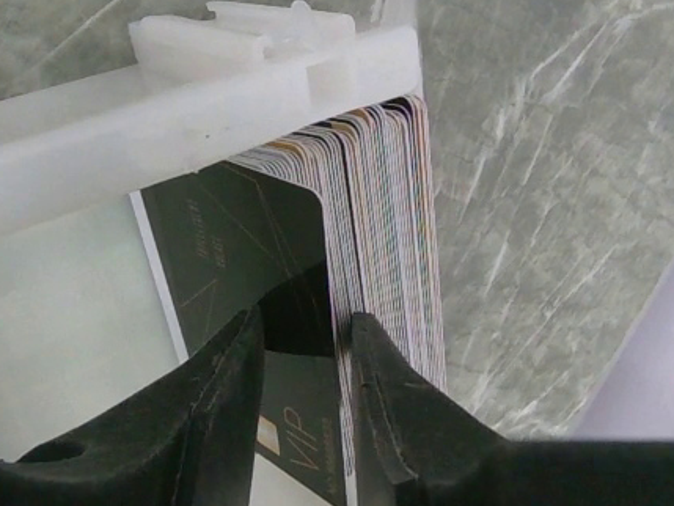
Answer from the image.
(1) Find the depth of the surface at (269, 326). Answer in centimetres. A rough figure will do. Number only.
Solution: 15
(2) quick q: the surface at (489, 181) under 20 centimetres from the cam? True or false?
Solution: false
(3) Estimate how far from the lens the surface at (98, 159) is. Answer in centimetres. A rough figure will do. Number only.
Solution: 10
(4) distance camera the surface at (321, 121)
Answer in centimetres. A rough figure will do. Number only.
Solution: 13
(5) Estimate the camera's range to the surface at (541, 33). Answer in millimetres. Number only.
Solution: 229
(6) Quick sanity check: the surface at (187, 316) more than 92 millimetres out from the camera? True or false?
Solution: true
